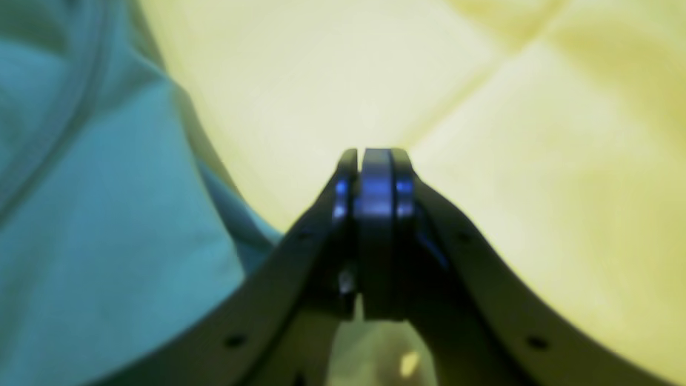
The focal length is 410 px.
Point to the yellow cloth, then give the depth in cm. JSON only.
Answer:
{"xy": [609, 147], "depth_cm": 16.3}

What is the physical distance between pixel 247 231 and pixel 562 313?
0.13m

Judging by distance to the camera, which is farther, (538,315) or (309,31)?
(309,31)

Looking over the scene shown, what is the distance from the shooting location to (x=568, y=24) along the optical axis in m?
0.17

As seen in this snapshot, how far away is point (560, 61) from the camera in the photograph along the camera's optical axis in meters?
0.17

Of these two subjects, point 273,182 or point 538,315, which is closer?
point 538,315

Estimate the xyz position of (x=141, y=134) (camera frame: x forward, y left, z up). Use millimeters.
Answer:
(175, 82, 24)

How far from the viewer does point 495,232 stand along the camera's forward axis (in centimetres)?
16.3

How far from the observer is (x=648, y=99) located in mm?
163

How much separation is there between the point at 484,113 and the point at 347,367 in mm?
118

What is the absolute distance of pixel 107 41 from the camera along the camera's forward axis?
180 mm

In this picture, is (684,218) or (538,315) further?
(684,218)

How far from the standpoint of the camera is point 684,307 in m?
0.15

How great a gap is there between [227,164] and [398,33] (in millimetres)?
93

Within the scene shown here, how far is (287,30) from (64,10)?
9.3 cm

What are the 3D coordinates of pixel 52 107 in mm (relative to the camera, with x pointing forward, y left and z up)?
(176, 117, 35)

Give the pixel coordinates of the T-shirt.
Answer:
[54, 222]

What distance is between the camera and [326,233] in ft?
0.28

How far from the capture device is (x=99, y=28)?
0.18 metres
